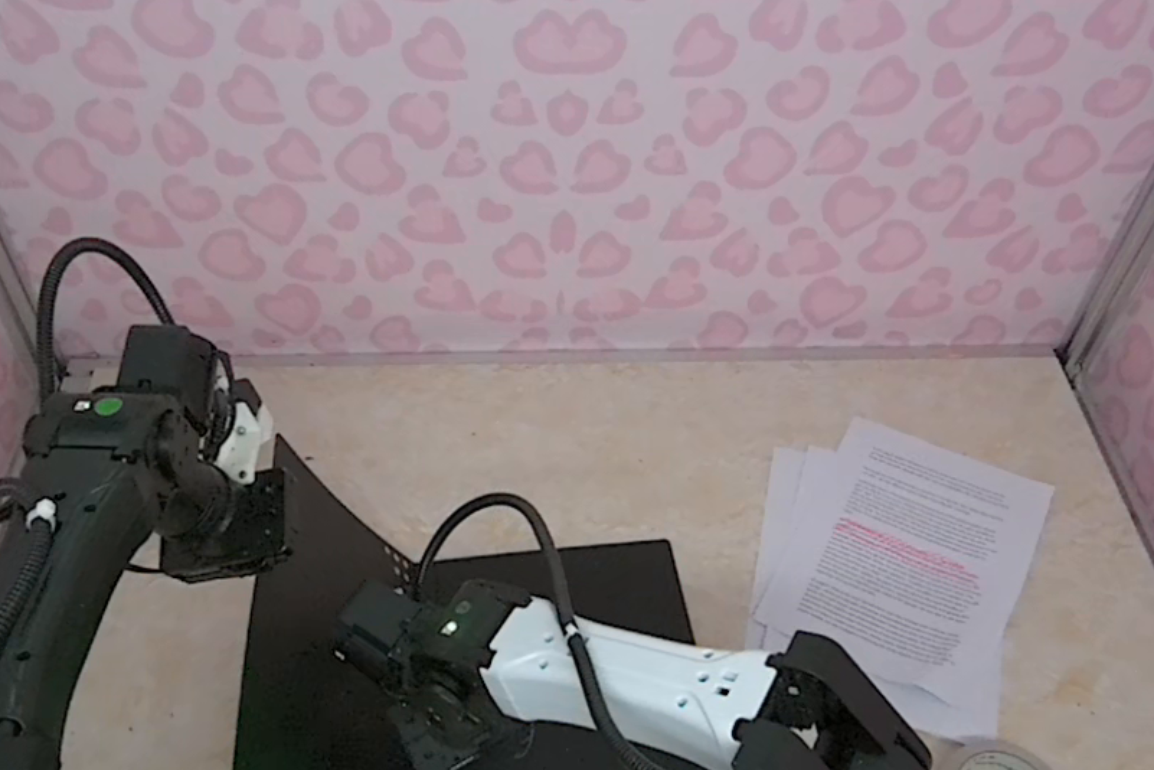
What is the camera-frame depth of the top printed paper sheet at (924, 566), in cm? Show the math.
Real size ~ 19.2 cm
Edge pixels: (823, 541), (1026, 590)
Size in the image = sqrt((1026 - 823)**2 + (590 - 541)**2) = 209 px
Focal length ~ 1080 px
Depth = focal length * real size / size in the image = 1080 * 19.2 / 209 = 99.2 cm
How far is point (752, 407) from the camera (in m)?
1.201
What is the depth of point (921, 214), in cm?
112.5
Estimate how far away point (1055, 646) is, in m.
1.003
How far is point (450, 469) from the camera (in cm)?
113.6
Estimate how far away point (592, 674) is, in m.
0.609
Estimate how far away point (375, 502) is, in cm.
111.0
